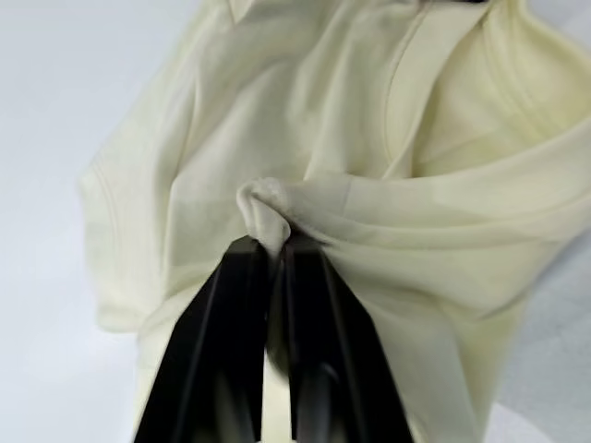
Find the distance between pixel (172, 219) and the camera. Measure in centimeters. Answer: approximately 11.4 cm
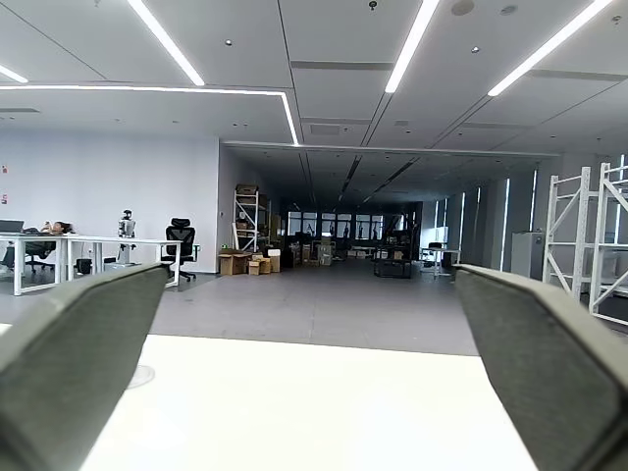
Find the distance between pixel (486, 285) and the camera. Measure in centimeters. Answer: approximately 7.6 cm
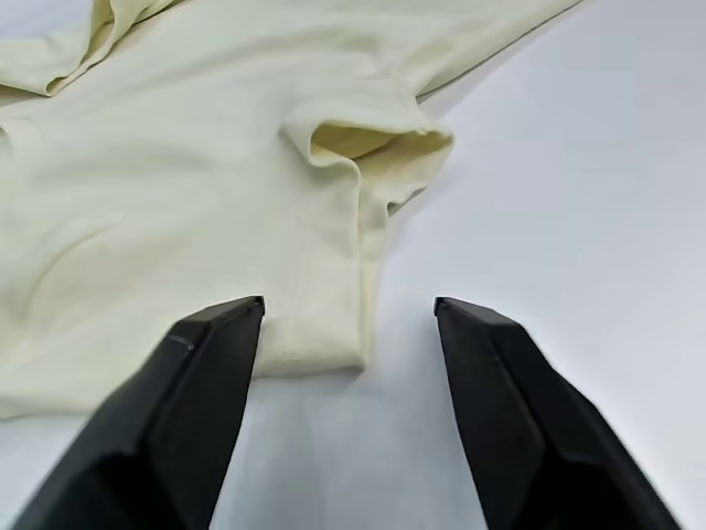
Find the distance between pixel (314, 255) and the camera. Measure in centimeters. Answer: approximately 11.8 cm
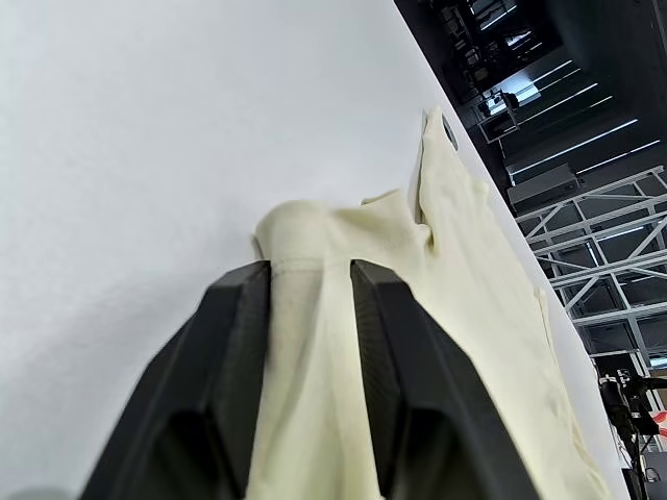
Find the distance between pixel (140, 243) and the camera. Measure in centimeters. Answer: approximately 8.4 cm
